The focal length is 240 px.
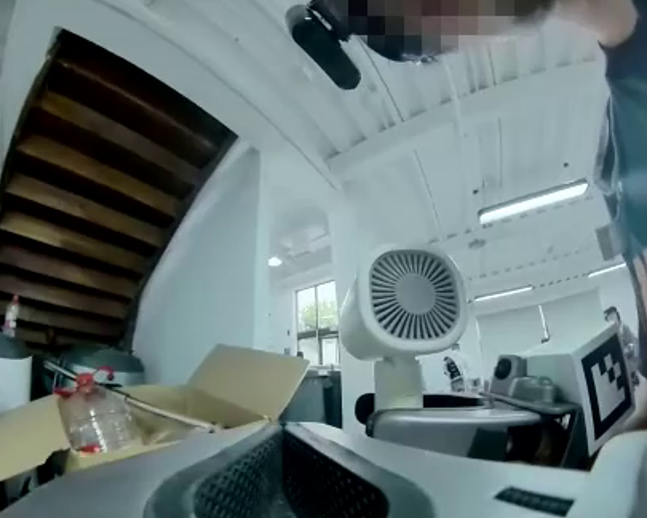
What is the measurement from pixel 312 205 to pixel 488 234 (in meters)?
2.410

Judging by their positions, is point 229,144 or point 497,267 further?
point 497,267

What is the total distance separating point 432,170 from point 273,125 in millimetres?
1551

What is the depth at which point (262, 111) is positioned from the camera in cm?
136.6

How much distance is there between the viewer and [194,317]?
136.7 cm

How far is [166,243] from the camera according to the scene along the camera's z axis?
5.668 ft

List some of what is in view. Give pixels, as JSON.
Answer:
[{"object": "hair dryer", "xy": [406, 304]}]

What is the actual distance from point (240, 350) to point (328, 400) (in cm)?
95.1

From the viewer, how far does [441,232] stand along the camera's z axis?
3.210m

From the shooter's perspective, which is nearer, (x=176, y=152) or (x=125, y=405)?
(x=125, y=405)

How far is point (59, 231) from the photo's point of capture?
1.153 m

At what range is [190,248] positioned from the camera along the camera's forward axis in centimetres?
173.7

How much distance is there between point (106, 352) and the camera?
3.272 feet

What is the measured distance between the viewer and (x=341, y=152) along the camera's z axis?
204.3cm

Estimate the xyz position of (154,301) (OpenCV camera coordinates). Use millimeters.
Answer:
(-1577, 352, 1890)

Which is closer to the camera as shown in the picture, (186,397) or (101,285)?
(186,397)

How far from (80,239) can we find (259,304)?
1.552 meters

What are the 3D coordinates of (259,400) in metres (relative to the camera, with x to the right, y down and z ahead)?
(-0.213, 0.491, 0.724)
